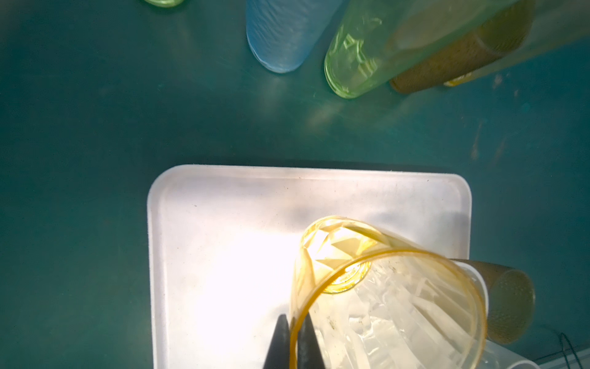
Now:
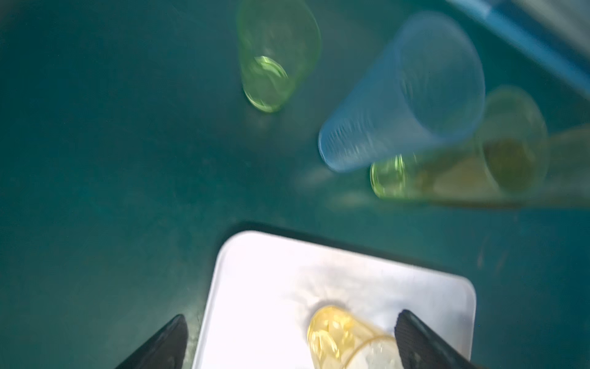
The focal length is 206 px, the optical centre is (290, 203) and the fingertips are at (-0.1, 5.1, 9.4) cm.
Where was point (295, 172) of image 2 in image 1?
[226, 85]
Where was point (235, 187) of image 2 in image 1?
[150, 117]
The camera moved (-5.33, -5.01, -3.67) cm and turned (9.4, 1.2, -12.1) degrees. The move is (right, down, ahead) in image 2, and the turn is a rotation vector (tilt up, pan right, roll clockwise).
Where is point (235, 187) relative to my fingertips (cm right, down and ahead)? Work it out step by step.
Match in image 1: (150, 117)
Lens distortion: small
Corrected for the turn = (150, 117) rotated by (-9.4, -1.2, 12.1) degrees = (169, 128)
Parallax in x = 169 - 235 = -66 px
Pixels from centre = 169 - 290 = -121 px
Depth = (focal length · move right - pixels from centre · move ahead) / parallax = (206 · (-5.33) - (-121) · (-3.67)) / (-66) = (-1097.98 - 444.07) / (-66) = -1542.05 / (-66) = 23.4 cm
Right of the camera = (x - centre x) · depth / focal length = (235 - 290) · 23.4 / 206 = -6.2 cm
Down from the camera = (y - centre y) · depth / focal length = (187 - 203) · 23.4 / 206 = -1.8 cm
From the fingertips = (right, down, depth) - fingertips = (-6.2, -1.8, 23.4) - (-0.1, 5.1, 9.4) = (-6.1, -6.9, 14.0) cm
Is that point where the fingertips would close? no
